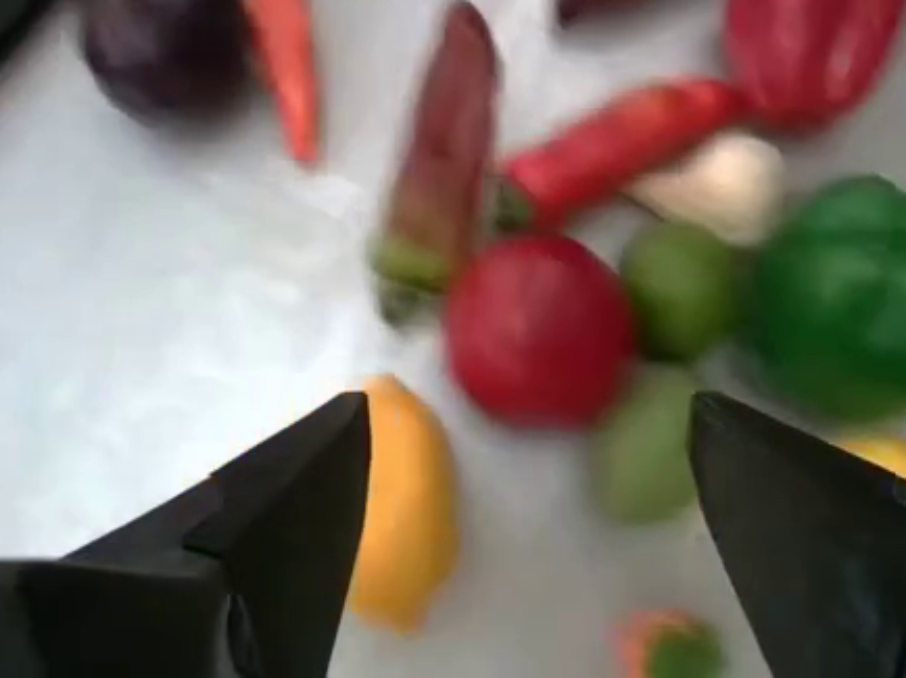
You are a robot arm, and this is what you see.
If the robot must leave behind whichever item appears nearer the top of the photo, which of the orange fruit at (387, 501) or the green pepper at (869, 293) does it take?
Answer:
the orange fruit
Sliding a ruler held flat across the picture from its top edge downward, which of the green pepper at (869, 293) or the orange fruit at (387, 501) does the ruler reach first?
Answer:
the green pepper
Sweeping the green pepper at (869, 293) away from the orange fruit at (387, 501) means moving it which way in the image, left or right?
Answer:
right
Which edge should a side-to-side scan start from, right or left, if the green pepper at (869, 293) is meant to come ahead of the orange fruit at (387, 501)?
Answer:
right
